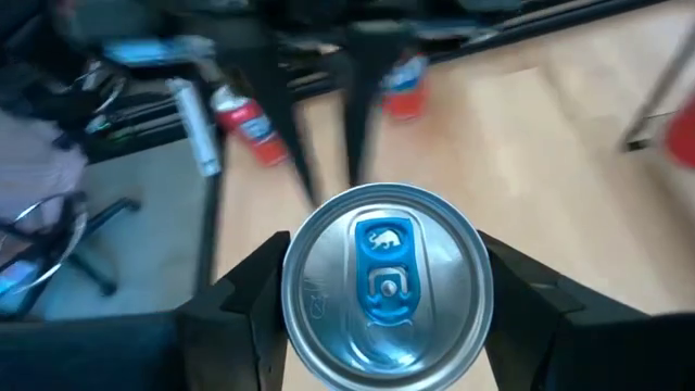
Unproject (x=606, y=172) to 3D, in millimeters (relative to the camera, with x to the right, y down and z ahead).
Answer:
(289, -28, 388)

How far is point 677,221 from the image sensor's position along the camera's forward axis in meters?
0.346

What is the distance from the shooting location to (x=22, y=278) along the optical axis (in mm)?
1546

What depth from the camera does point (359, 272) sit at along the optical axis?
0.086 meters

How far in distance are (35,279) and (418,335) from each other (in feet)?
6.637

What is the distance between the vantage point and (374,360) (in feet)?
0.264

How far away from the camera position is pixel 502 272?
80 millimetres

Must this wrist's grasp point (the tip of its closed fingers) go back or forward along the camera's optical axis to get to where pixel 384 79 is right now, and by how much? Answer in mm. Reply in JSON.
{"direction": "forward", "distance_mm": 47}

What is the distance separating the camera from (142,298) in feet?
4.765

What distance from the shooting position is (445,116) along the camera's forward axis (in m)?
0.485

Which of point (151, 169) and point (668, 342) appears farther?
point (151, 169)

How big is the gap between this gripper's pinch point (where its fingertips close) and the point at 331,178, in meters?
0.377

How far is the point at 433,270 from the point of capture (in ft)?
0.282

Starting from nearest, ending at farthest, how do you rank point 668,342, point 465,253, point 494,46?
point 668,342, point 465,253, point 494,46

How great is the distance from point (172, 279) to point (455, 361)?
1.605 metres

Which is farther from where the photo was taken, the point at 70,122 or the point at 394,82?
the point at 70,122

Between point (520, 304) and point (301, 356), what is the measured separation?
1.90 inches

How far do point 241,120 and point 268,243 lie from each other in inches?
14.48

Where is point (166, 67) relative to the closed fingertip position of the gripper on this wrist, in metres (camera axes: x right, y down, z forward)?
(-0.097, -0.081, 0.060)

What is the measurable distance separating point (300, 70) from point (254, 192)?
22.4 centimetres

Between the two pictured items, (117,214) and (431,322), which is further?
(117,214)

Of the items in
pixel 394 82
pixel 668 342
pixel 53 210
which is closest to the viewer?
pixel 668 342

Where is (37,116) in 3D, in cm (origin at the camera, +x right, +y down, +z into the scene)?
(-49.9, -13.0, 56.6)

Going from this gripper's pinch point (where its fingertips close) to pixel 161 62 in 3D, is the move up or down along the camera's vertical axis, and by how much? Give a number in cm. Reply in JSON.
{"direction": "up", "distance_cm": 8.1}

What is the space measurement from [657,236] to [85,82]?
81.8cm

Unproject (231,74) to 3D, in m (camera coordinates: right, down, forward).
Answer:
(-0.048, -0.051, 0.147)

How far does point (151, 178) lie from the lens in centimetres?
184.2
